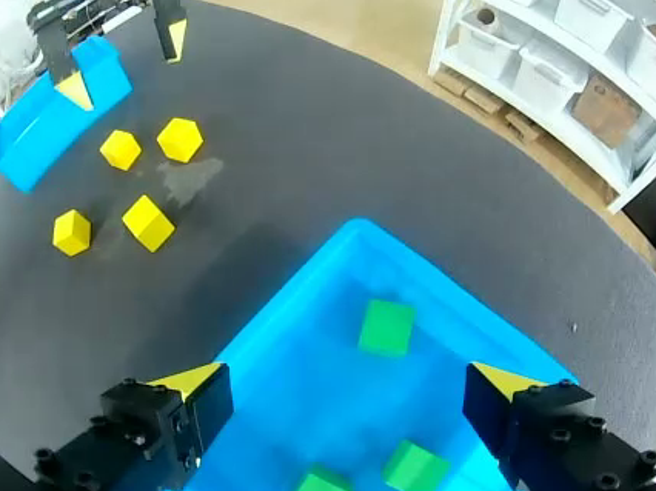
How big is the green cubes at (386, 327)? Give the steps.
Physical span ≈ 3.4 cm
Edges: (380, 354), (393, 302)
Span in the image = √((393 − 380)² + (354 − 302)²) = 54 px
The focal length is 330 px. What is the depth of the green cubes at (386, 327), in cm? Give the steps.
Distance from the camera = focal length × physical span / span in the image = 330 × 3.4 / 54 = 20.8 cm
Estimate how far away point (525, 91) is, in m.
1.149
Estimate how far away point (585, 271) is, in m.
0.248
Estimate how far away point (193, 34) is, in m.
0.384
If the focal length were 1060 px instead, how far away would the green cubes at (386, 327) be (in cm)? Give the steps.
Distance from the camera = focal length × physical span / span in the image = 1060 × 3.4 / 54 = 66.7 cm
